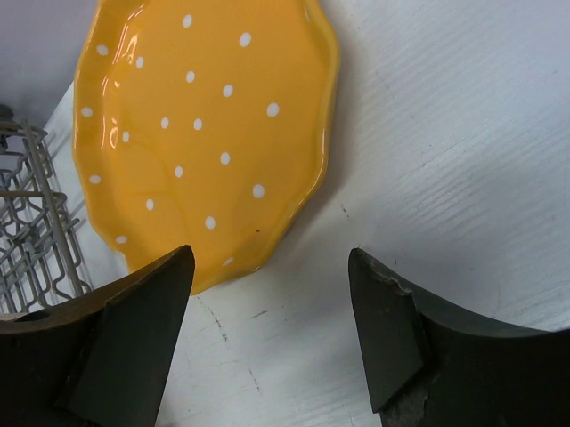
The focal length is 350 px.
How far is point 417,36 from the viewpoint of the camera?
144 mm

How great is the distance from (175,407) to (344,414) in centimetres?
12.5

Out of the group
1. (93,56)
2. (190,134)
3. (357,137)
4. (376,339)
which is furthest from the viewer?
(93,56)

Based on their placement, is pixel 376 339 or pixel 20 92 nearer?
pixel 376 339

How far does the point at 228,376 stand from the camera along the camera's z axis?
20.6 cm

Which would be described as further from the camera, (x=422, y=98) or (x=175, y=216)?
(x=175, y=216)

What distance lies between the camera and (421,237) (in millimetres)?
147

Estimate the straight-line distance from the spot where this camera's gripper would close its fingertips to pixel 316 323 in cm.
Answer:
4.9

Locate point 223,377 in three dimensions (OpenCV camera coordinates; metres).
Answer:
(-0.037, 0.095, 0.208)

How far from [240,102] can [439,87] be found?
0.095m

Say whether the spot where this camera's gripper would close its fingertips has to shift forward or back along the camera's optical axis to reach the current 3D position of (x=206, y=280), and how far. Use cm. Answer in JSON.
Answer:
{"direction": "forward", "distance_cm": 3.1}

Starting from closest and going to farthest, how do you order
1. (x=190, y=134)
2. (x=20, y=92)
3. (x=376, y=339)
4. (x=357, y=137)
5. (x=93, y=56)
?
(x=376, y=339), (x=357, y=137), (x=190, y=134), (x=93, y=56), (x=20, y=92)

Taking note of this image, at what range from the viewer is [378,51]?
0.152 meters

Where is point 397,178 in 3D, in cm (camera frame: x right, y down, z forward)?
(4.8, -1.7, 15.0)

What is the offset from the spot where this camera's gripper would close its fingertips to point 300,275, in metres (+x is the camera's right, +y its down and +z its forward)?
(0.014, 0.012, 0.028)

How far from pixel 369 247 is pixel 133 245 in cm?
14.9

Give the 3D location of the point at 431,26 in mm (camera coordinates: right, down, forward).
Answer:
(60, -79, 141)

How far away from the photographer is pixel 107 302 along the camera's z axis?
0.084 meters

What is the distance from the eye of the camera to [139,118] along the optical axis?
0.224 metres

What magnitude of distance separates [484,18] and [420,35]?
0.076ft

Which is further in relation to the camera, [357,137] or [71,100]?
[71,100]

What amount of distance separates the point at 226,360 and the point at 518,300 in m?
0.154

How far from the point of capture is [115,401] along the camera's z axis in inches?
3.25

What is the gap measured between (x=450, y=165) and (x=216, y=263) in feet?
0.410

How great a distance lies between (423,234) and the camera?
0.479 ft

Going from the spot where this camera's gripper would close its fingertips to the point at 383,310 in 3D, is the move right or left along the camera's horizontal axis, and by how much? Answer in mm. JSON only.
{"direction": "right", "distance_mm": 34}

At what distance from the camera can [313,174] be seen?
15.3 cm
